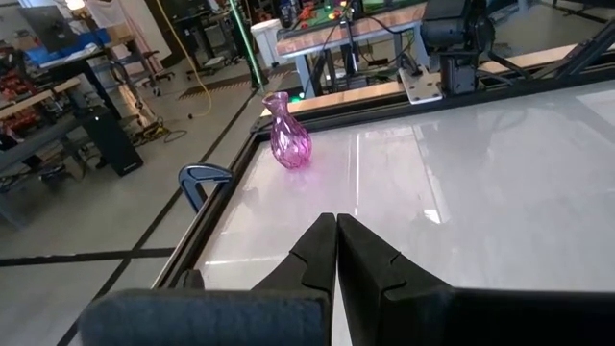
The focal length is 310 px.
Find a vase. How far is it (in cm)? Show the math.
Position in the image: (291, 142)
Edge pixels: (281, 92), (295, 168)
Apparent span = √((295 − 281)² + (168 − 92)²) = 77 px
True span ≈ 11.1 cm
Depth = focal length × true span ÷ apparent span = 310 × 11.1 ÷ 77 = 44.7 cm
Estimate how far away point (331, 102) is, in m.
0.672
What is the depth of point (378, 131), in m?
0.504
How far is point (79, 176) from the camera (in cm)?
319.9
